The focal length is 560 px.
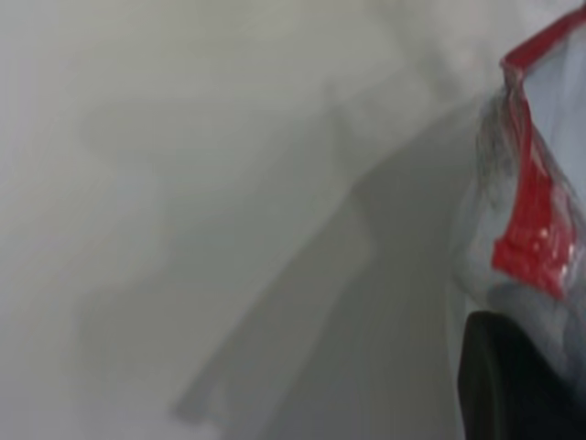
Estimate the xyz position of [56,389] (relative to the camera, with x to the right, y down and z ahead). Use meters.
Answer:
(-0.086, 0.058, 0.201)

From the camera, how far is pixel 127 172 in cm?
24.5

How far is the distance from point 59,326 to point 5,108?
98mm

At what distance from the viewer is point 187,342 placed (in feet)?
0.718

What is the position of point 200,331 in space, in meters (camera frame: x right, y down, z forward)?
(-0.039, 0.041, 0.222)

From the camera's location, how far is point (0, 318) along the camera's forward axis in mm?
205

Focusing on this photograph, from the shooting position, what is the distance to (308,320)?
236 millimetres

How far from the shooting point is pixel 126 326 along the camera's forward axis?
8.48 inches

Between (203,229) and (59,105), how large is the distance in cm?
8.4

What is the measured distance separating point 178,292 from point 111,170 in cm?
6.2

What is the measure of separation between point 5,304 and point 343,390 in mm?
132

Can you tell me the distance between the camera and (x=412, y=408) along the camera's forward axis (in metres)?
0.236

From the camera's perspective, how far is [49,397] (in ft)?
0.655

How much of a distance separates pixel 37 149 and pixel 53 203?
0.026 m

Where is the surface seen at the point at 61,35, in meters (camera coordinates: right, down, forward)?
(-0.110, -0.089, 0.264)

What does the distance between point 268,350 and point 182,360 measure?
1.32 inches

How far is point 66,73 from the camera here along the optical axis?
0.840ft

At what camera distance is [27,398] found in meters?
0.198
